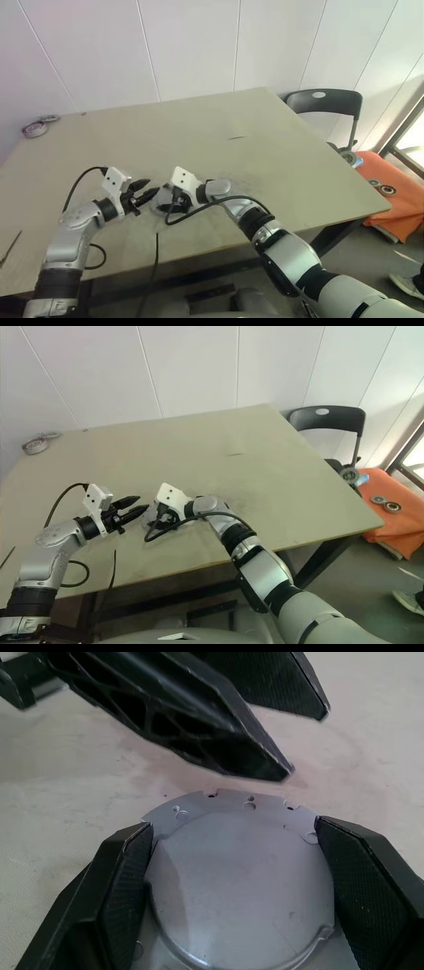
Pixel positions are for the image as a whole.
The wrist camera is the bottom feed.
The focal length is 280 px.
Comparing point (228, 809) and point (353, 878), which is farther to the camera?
point (228, 809)

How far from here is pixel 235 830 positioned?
0.103 m

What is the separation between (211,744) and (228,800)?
41mm

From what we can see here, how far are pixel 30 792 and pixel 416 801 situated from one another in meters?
0.201

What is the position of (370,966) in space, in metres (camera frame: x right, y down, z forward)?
(0.038, 0.038, 0.068)

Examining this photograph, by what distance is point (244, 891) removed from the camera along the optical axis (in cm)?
8.6

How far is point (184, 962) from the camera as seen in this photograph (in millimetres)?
75

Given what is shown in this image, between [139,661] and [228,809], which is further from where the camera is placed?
[228,809]

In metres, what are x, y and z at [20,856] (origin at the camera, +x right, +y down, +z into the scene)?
(-0.080, 0.019, 0.115)

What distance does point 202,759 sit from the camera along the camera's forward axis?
0.086 m

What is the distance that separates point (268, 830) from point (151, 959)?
5.7 cm

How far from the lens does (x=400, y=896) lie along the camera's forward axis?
5.9 cm

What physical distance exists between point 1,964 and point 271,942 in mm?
87

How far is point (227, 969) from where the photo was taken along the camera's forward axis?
0.072m

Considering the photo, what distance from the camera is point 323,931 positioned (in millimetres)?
78

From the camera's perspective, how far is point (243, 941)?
0.252 ft

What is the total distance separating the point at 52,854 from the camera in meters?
0.117

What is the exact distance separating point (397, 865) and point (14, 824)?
0.146m

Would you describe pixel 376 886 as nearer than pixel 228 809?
Yes

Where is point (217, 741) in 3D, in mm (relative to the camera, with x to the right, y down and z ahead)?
(1, -19, 76)

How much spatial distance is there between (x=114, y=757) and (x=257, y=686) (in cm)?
9.5
